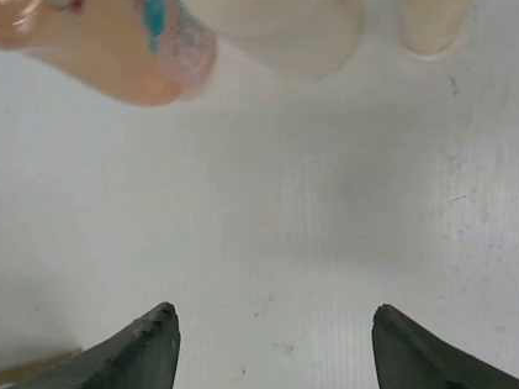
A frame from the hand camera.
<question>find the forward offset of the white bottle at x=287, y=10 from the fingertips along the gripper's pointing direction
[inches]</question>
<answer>4.0 inches</answer>
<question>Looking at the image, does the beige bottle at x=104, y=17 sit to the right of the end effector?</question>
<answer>no</answer>
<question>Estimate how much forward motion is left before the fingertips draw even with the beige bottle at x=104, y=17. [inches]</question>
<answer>4.5 inches</answer>
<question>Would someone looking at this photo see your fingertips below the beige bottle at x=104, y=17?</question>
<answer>yes</answer>
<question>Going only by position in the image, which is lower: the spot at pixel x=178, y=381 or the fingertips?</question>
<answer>the spot at pixel x=178, y=381</answer>
